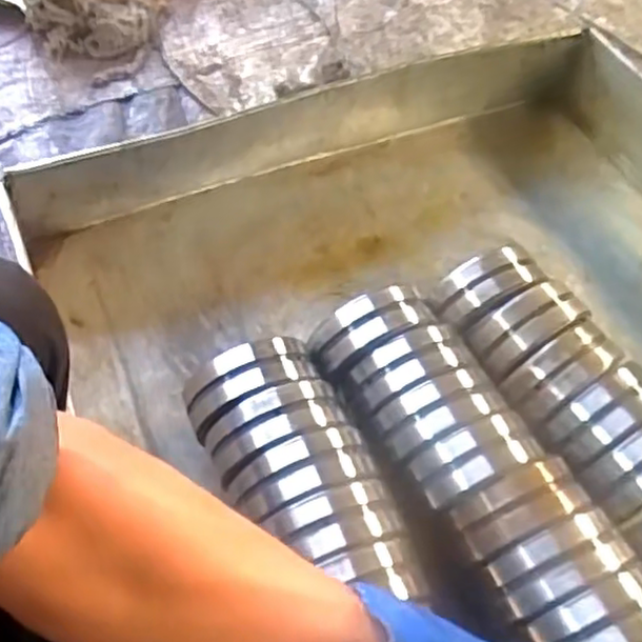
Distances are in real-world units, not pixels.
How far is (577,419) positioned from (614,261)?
11.13 inches

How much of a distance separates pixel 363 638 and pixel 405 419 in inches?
10.21

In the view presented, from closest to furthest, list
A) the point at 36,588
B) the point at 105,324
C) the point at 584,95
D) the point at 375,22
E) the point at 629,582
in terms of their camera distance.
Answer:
the point at 36,588
the point at 629,582
the point at 105,324
the point at 584,95
the point at 375,22

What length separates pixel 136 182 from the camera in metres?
0.725

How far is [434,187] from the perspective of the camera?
2.721 feet

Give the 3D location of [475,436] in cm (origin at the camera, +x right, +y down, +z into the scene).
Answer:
(11.4, 8.5, 57.0)

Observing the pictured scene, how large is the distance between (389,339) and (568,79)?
0.525 m

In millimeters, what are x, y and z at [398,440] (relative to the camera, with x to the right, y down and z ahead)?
(60, 94, 594)

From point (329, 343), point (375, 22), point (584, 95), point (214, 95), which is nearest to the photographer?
point (329, 343)

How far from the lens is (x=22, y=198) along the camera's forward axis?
0.671 metres

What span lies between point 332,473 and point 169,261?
1.051ft

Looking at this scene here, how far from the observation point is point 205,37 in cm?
116.8

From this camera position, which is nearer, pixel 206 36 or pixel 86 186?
pixel 86 186

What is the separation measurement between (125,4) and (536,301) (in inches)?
34.46

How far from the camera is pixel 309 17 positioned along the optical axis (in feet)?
4.001

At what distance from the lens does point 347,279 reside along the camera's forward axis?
772 millimetres

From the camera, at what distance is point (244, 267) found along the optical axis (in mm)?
766

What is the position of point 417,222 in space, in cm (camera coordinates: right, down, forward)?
(11.0, -11.6, 83.4)

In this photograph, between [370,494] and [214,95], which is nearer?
[370,494]

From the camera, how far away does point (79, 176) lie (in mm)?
678

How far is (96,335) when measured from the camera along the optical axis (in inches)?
26.79

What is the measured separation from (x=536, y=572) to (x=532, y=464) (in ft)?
0.244

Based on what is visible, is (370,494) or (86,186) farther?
(86,186)
